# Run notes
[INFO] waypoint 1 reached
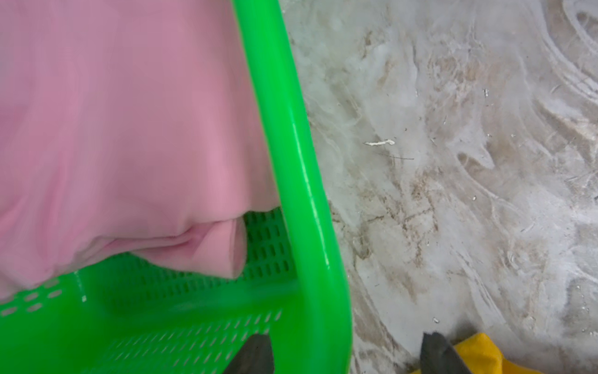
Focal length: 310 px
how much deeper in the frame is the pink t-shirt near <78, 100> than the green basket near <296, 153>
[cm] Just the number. 9.3
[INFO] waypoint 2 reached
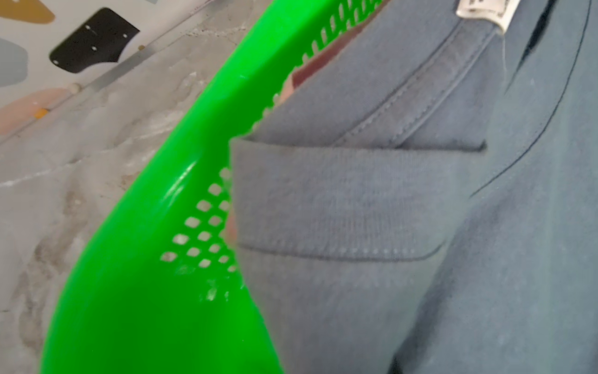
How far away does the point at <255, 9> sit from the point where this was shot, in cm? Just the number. 23.6
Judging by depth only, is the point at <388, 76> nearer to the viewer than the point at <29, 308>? Yes
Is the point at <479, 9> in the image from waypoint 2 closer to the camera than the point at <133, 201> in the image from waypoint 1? Yes
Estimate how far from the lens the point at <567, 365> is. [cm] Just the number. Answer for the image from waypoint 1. 16.5
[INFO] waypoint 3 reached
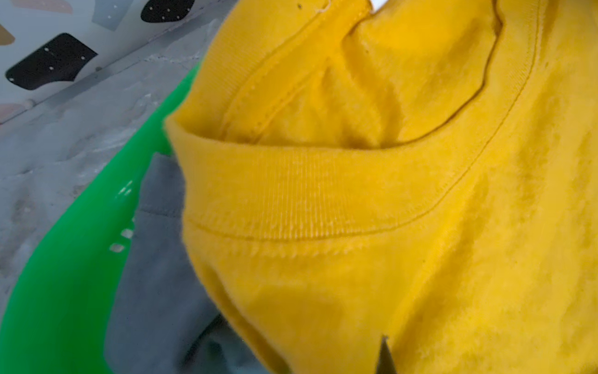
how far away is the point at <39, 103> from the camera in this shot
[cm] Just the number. 29.6
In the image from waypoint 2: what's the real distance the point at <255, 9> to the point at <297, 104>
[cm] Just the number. 18.6
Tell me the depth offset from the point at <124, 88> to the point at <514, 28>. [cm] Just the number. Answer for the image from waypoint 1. -3.8
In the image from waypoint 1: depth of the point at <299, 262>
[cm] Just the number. 11.3
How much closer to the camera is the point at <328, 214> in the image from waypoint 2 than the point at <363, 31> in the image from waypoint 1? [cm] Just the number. 11.4
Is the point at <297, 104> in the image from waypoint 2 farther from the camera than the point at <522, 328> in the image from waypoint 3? No
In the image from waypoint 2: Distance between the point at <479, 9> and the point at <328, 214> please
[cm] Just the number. 8.0
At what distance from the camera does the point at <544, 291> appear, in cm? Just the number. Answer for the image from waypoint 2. 11.3
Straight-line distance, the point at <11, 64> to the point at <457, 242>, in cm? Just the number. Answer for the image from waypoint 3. 32.5
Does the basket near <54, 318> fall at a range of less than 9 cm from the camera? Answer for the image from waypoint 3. No
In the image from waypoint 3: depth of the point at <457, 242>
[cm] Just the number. 10.5
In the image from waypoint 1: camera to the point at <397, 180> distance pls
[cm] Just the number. 18.9
